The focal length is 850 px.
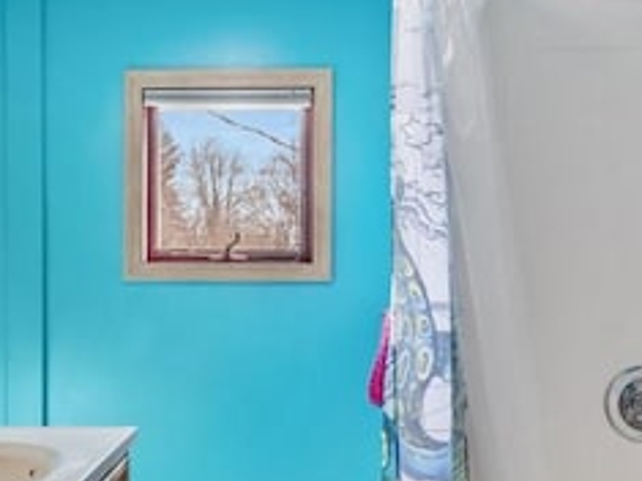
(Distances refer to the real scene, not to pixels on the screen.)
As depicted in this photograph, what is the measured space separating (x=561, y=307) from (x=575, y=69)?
55cm

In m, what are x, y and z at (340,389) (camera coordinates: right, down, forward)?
(0.06, 0.49, 2.76)

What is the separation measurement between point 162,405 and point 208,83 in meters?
1.06

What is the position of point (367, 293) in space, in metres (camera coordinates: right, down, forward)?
(0.14, 0.18, 2.77)

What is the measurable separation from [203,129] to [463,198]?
1.22 meters

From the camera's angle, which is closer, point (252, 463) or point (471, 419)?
point (471, 419)

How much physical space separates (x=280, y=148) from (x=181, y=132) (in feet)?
1.08

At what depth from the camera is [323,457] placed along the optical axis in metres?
2.74

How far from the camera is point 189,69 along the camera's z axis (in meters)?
2.79

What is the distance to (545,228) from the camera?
2.02 meters

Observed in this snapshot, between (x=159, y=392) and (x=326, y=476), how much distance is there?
616mm

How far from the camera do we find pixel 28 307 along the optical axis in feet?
8.85

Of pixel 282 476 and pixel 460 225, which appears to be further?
pixel 282 476

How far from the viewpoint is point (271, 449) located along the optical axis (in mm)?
2734

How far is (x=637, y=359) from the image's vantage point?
2.00m

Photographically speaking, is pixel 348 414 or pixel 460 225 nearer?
pixel 460 225

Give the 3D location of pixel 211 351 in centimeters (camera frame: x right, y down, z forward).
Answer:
(-37, 37, 274)

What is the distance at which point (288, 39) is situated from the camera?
2.82 m

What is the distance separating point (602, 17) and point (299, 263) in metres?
1.18

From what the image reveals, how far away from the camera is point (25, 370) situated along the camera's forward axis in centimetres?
267

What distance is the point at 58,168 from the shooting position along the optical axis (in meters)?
2.76
